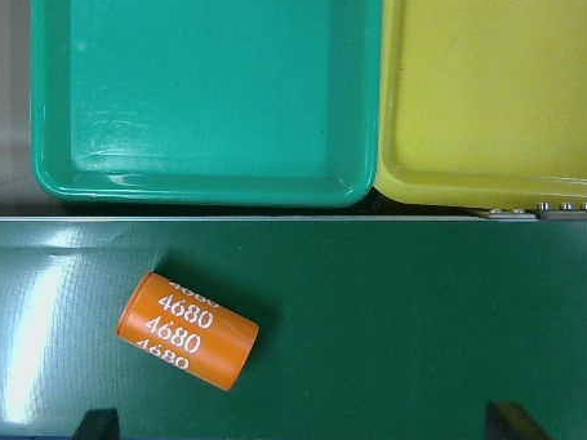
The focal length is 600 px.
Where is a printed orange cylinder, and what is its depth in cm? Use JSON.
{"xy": [176, 324], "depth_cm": 37.9}
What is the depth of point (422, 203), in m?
0.429
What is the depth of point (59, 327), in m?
0.406
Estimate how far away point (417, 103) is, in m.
0.449
